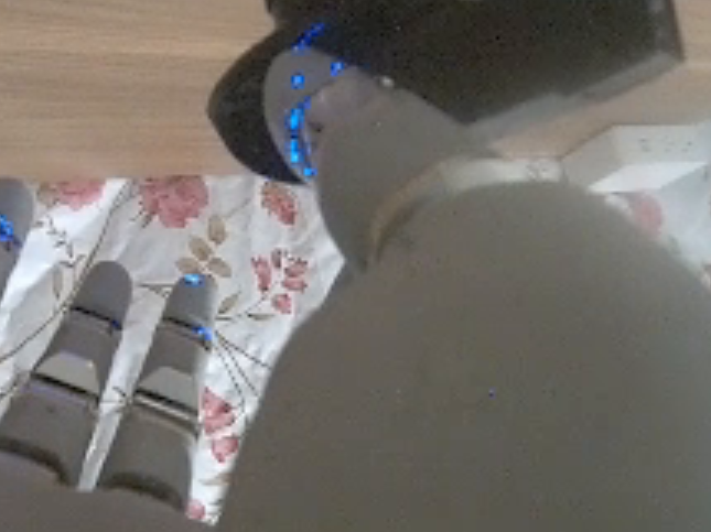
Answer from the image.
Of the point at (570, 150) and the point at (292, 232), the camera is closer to the point at (292, 232).
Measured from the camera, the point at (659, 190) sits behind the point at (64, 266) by 400 millimeters.
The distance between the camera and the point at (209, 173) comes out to 639 millimeters.
